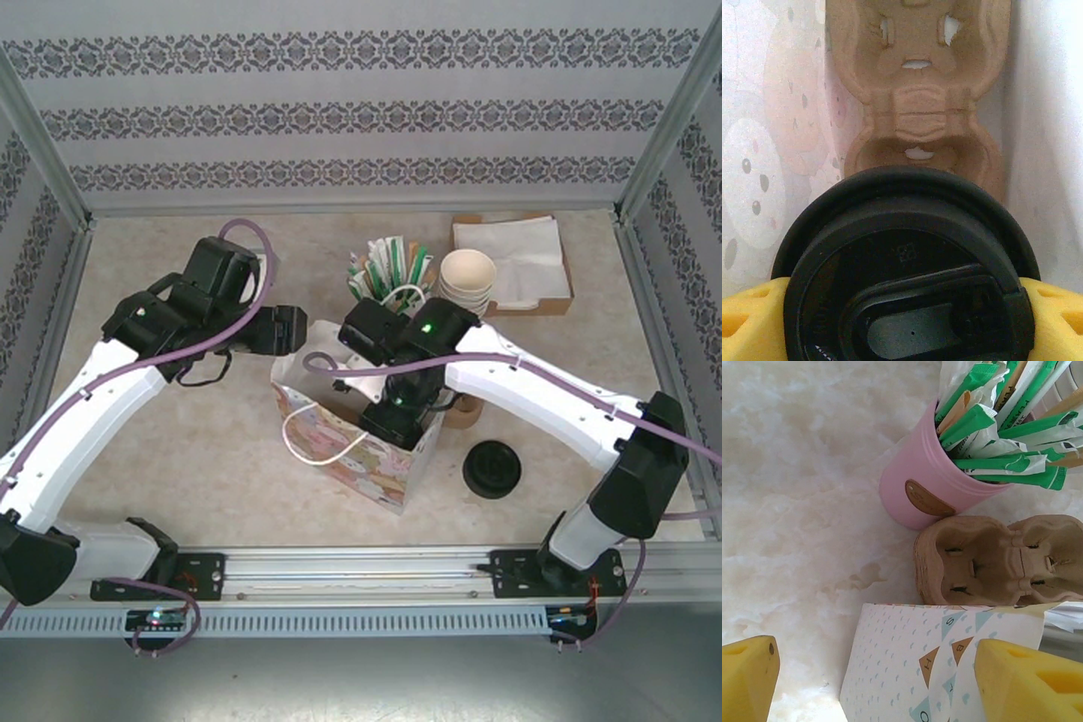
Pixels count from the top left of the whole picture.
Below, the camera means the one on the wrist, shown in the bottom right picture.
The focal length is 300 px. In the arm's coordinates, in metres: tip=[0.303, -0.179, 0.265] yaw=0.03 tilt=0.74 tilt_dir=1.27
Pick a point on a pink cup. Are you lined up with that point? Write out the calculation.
Pink cup: pixel (921, 482)
Going straight down, the gripper lands at: (813, 624)
Error right in the picture ≈ 0.085 m
Error up in the picture ≈ 0.132 m
Picture right, in the arm's axes = (cos(yaw), sin(yaw)) = (cos(0.03), sin(0.03)) = (1.000, 0.030)
Picture up, in the arm's axes = (-sin(yaw), cos(yaw)) = (-0.030, 1.000)
Move = error right × picture right + error up × picture up = 0.085 × (1.000, 0.030) + 0.132 × (-0.030, 1.000) = (0.081, 0.135) m
New position = tip + move = (0.303, -0.179) + (0.081, 0.135) = (0.384, -0.044) m
Distance to move = √(0.081² + 0.135²) = 0.157 m
Lined up (within 0.02 m)? 0.157 ≥ 0.02, so no
